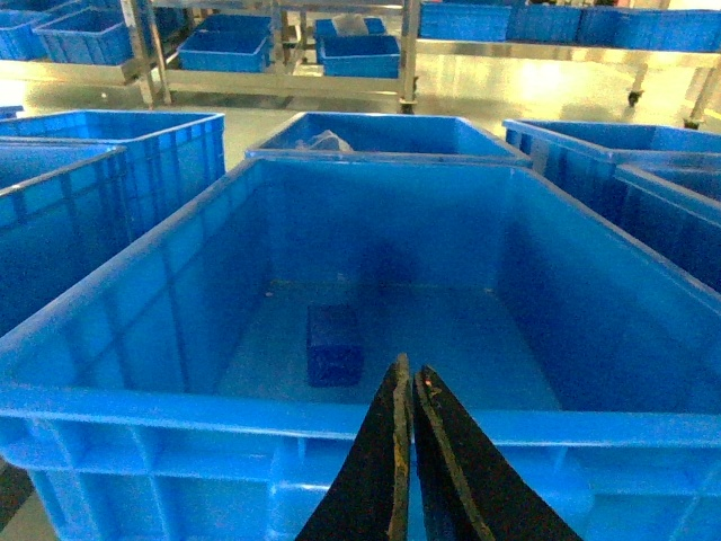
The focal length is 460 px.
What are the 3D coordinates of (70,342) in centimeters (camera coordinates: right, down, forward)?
(-12.7, 2.6, 19.2)

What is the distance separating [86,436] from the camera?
0.152 m

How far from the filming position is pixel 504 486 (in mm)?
67

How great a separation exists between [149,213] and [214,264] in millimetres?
347

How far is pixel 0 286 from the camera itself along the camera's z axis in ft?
1.170

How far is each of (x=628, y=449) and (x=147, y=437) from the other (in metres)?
0.158

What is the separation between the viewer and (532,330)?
0.448m

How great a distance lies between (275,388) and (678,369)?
29.5 cm

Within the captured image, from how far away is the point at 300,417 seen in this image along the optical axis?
5.51 inches

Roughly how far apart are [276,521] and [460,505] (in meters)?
0.107

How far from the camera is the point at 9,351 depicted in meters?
0.165

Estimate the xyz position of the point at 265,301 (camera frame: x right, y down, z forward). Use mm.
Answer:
(-122, 23, 528)

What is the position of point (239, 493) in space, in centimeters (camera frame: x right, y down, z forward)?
(-4.7, 7.6, 16.2)

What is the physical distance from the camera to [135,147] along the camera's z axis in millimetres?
601

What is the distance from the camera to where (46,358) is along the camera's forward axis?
0.584 ft

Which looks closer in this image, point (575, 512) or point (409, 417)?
point (409, 417)

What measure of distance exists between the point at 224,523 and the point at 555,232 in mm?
346

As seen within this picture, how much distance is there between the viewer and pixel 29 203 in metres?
0.391

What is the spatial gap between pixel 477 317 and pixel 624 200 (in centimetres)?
21.6

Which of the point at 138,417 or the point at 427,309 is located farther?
the point at 427,309

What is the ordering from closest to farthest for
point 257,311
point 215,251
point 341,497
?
point 341,497, point 215,251, point 257,311

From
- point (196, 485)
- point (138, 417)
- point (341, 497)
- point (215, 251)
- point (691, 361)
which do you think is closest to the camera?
point (341, 497)
